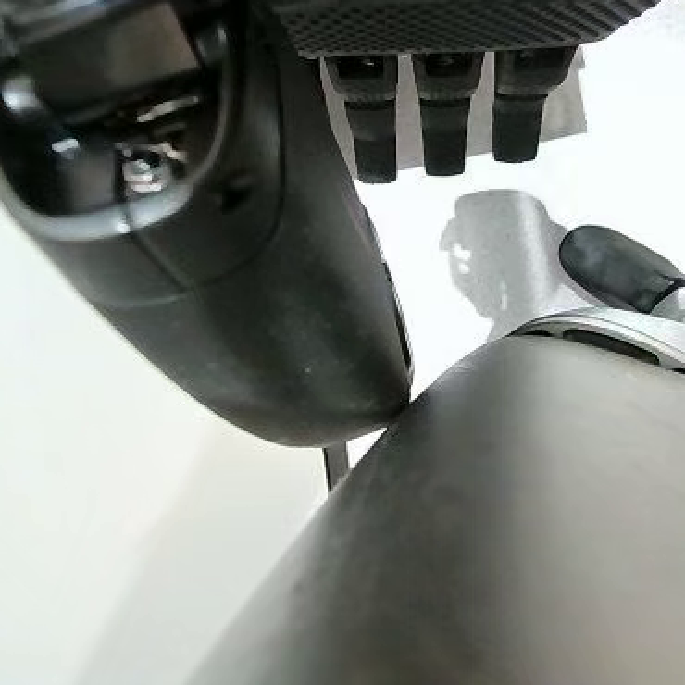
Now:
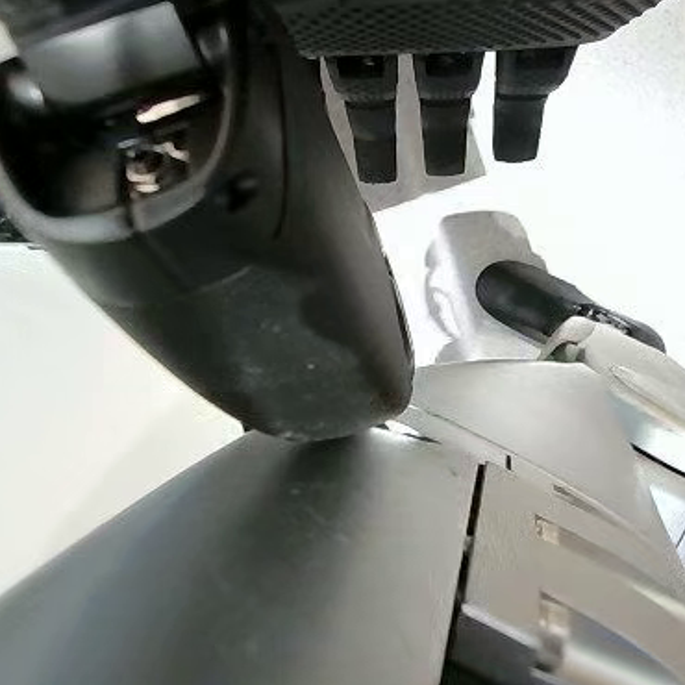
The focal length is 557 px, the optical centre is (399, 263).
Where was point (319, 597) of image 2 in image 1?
moved
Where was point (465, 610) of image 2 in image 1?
moved
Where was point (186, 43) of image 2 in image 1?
on the gripper
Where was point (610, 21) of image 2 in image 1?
on the gripper
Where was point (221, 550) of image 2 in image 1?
moved
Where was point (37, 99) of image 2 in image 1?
on the gripper
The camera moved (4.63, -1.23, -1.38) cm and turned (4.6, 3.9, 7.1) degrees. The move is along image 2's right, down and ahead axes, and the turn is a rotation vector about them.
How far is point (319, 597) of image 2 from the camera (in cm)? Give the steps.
Match in image 1: it moved, so can't triangulate
Estimated depth ≈ 6.7 cm
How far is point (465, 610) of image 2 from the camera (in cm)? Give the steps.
Match in image 1: it moved, so can't triangulate
Estimated depth ≈ 7.1 cm
